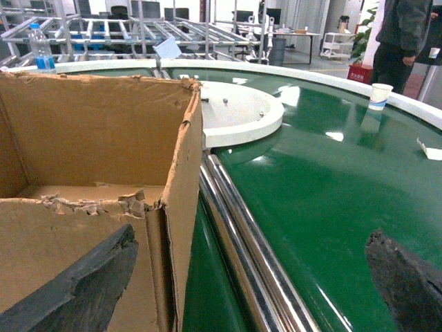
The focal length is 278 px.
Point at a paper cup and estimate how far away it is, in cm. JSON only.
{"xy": [378, 94], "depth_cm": 101.7}
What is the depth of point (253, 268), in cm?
37.2
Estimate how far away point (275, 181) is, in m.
0.568
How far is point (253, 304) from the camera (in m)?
0.329
